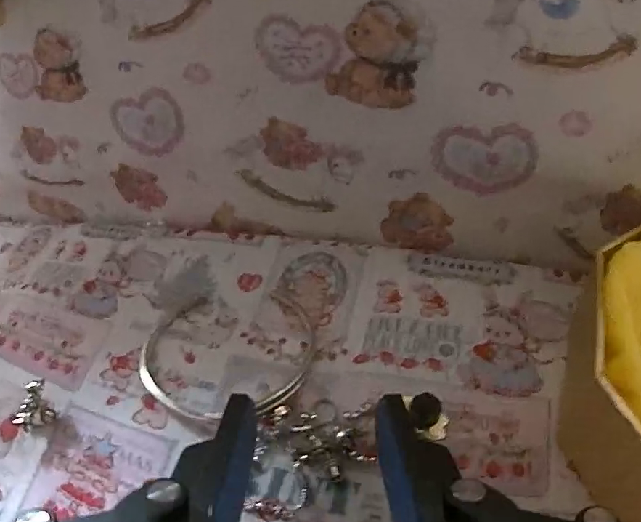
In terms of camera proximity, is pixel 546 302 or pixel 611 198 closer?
pixel 611 198

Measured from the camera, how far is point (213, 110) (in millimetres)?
159

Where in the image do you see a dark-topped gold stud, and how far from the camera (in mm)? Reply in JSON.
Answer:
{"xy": [425, 409], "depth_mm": 133}

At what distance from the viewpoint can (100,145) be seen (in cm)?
18.3

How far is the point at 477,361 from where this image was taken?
147mm

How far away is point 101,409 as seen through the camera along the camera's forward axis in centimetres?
14.9

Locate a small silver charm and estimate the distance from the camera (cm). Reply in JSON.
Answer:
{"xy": [35, 411], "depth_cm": 14.6}

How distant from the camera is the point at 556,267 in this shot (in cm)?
17.0

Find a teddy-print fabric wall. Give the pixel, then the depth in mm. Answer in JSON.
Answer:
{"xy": [320, 93], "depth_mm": 144}

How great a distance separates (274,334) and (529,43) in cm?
13.4

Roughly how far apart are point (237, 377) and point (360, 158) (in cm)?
9.1

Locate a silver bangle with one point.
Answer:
[204, 376]

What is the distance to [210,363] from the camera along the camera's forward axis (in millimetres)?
160

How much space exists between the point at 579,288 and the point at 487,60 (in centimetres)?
10.1

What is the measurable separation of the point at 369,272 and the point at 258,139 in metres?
0.07

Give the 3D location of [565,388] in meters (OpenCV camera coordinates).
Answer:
(0.083, 0.041, 0.128)

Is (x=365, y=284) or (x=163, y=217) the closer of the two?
(x=365, y=284)

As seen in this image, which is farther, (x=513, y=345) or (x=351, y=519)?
(x=513, y=345)

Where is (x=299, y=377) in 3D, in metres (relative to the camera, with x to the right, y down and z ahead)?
(-0.007, 0.040, 0.149)

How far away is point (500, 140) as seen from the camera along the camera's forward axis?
5.41 inches

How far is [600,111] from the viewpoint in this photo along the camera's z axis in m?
0.12
